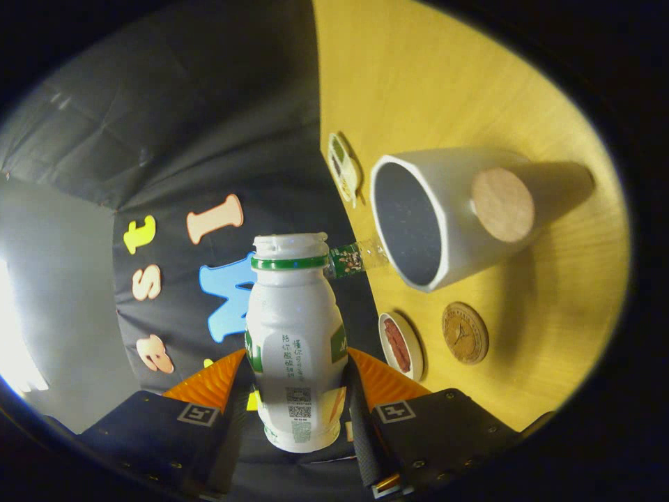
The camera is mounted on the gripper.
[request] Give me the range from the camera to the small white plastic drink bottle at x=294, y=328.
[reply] Approximately 9.2cm.
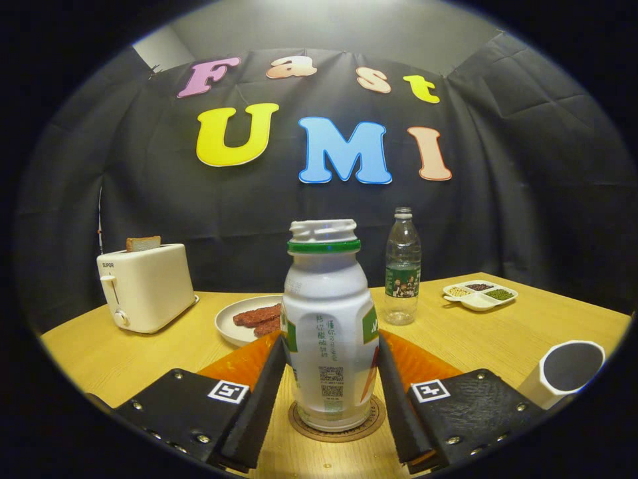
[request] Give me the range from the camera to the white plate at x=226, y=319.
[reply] Approximately 29.7cm.
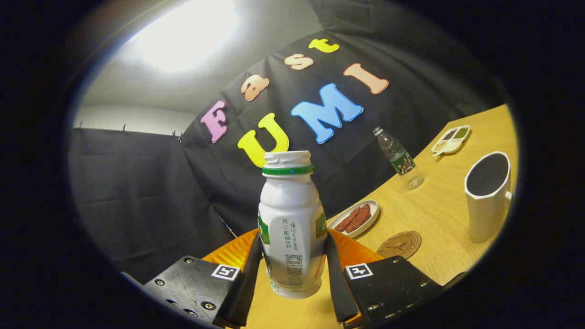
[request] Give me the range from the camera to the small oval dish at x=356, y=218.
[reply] Approximately 36.8cm.
